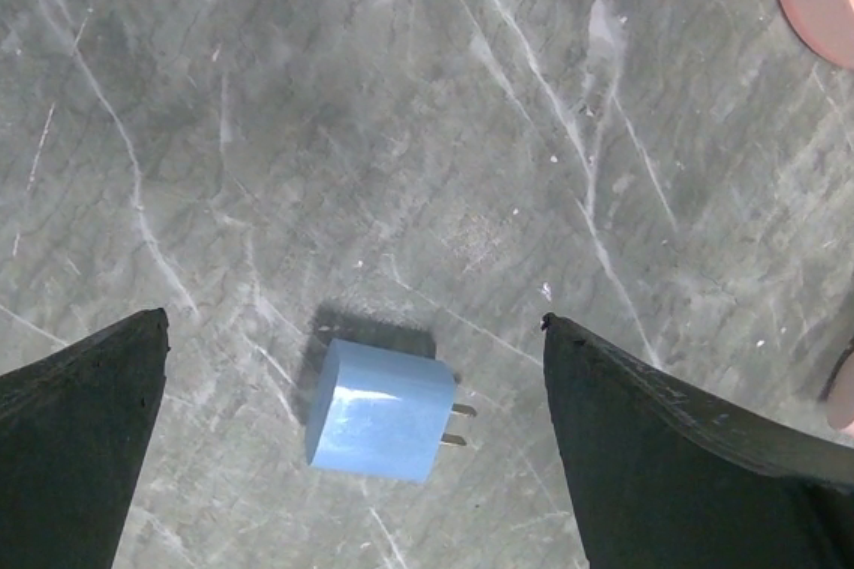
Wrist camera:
Q: What's the approach distance from the fingertips to the light blue plug at (383, 395)?
A: 0.7 inches.
Q: State the lateral offset of the light blue plug at (383, 395) with respect to the gripper tips.
A: 0.3 inches to the right.
